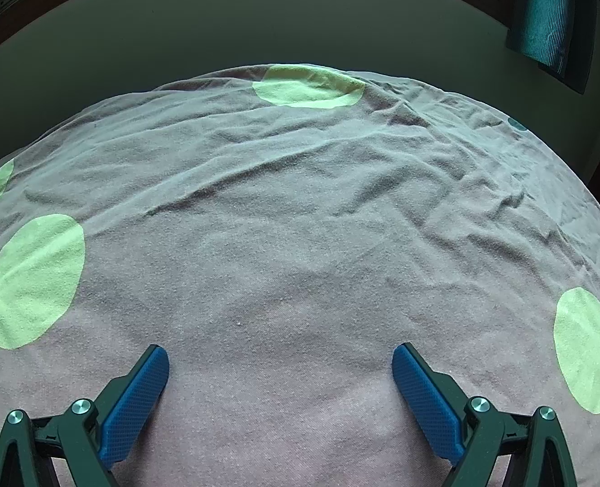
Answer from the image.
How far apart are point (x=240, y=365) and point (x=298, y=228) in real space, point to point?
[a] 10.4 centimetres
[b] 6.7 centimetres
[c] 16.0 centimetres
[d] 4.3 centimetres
[b] 6.7 centimetres
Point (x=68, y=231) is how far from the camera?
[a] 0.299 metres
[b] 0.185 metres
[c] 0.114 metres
[c] 0.114 metres
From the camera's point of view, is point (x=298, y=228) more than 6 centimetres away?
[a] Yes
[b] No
[a] Yes
